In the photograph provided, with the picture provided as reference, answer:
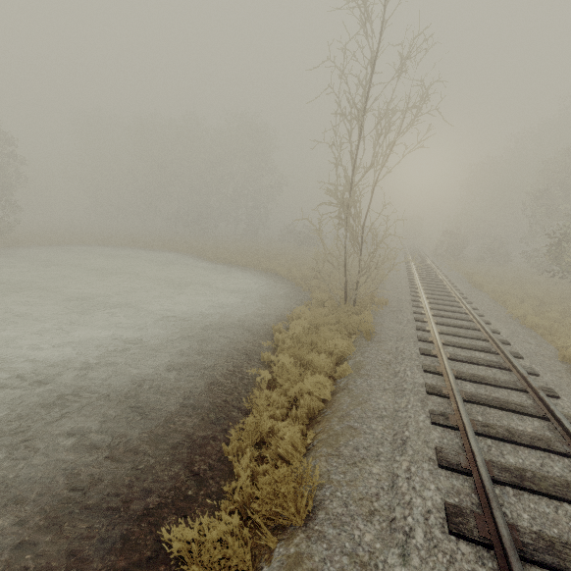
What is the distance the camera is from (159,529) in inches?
156

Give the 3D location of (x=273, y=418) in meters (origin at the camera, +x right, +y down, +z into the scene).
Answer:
(-0.24, 2.55, 6.07)

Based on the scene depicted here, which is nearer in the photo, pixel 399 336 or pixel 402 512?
pixel 402 512

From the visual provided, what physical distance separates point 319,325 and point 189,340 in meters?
4.27

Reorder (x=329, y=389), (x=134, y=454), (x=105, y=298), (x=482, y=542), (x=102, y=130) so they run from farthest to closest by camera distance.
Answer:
(x=102, y=130), (x=105, y=298), (x=329, y=389), (x=134, y=454), (x=482, y=542)

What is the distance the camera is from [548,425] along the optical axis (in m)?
5.41

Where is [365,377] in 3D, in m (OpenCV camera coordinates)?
(1.76, 2.03, 6.99)

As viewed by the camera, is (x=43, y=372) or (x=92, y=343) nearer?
(x=43, y=372)

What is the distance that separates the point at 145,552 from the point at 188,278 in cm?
1647

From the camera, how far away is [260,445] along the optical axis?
5.47m

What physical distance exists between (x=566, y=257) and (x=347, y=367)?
16.8 m

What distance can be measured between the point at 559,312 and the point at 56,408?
19455 millimetres

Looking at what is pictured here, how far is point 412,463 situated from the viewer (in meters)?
4.39

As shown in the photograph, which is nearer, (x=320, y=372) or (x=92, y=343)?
(x=320, y=372)

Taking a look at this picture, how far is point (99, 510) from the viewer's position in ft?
13.7

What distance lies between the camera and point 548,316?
41.5 ft

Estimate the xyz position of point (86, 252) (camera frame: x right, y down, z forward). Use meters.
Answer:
(-17.00, -2.81, 26.61)

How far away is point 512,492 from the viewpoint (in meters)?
3.99

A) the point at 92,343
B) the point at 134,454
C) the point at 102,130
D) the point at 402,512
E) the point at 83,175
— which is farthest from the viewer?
the point at 83,175

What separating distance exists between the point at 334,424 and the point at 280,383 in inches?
67.2

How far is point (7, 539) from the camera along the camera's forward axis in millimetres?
3754
